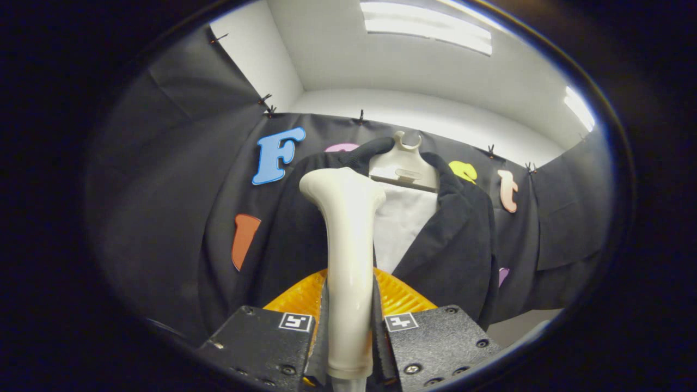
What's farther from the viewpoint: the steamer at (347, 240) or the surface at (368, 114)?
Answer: surface at (368, 114)
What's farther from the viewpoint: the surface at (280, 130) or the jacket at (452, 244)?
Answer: surface at (280, 130)
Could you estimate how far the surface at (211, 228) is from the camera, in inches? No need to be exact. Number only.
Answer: 21
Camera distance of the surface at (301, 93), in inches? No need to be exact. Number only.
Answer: 73
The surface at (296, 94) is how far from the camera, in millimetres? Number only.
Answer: 1765
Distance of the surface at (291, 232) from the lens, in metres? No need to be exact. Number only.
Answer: 0.24
